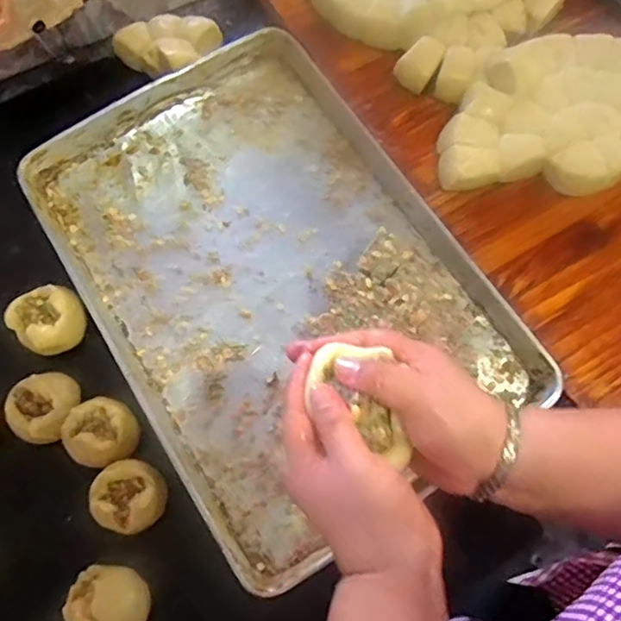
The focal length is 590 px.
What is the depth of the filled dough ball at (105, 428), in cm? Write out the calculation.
Edges: (60, 432), (140, 432)
Physical size ≈ 8.6 cm
Size in the image = 140 − 60 = 80 px
Distance = focal length × physical size / size in the image = 590 × 8.6 / 80 = 63.4 cm
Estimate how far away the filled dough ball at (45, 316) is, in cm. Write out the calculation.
Edges: (4, 320), (87, 320)
Physical size ≈ 9.8 cm
Size in the image = 87 − 4 = 83 px
Distance = focal length × physical size / size in the image = 590 × 9.8 / 83 = 69.7 cm
